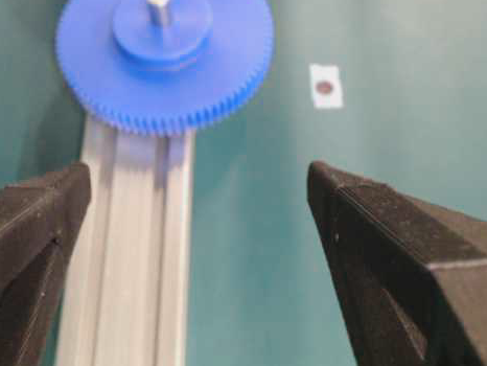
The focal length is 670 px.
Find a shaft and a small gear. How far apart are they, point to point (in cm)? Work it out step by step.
Shaft: pixel (159, 3), depth ≈ 34.8 cm
Small gear: pixel (209, 50), depth ≈ 36.5 cm
Gap across the image ≈ 3.4 cm
Depth gap = 36.5 − 34.8 = 1.7 cm
Distance = √(gap across the image² + depth gap²) = √(3.4² + 1.7²) = 3.8 cm
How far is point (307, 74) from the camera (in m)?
0.421
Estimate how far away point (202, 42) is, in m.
0.360
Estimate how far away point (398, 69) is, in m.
0.420
